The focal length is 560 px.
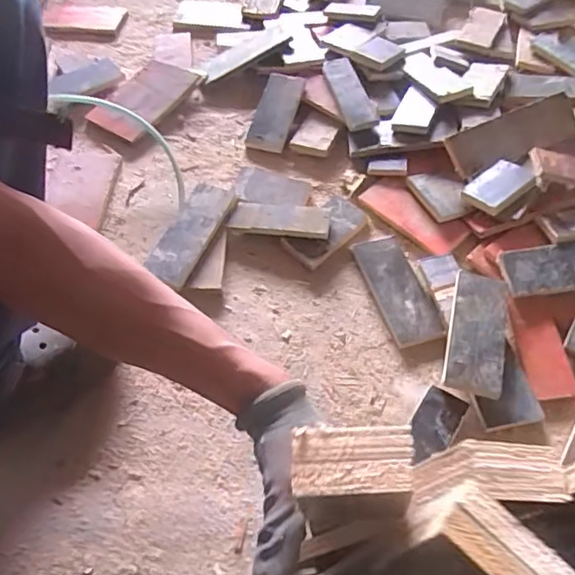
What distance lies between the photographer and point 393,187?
0.82 metres

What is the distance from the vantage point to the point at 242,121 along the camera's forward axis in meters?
0.92

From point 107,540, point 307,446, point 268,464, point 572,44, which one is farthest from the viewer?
point 572,44

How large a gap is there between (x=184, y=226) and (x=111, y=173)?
0.18m

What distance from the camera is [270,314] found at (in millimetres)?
719

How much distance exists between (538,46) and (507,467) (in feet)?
3.14

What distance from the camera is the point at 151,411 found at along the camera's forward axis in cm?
65.2

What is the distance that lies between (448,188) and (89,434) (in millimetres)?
568

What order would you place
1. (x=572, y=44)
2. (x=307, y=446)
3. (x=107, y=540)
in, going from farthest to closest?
(x=572, y=44), (x=107, y=540), (x=307, y=446)

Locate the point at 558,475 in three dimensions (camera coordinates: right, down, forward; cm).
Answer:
(11.9, 8.2, 24.8)

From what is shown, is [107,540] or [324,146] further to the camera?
[324,146]

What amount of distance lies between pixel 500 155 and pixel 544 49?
339mm

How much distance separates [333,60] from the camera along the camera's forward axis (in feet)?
3.04

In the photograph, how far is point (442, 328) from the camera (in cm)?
68.9

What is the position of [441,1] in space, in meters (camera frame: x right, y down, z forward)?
(0.310, -0.576, 1.087)

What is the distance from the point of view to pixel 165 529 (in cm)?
58.0

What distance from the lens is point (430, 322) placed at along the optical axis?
0.69 m

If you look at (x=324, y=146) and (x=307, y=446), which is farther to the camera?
(x=324, y=146)

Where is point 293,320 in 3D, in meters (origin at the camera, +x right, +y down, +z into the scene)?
(0.007, 0.042, 0.712)

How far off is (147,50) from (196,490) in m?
0.81

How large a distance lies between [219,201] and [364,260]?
0.722 feet

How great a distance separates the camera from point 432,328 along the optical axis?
0.69m

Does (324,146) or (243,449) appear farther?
(324,146)
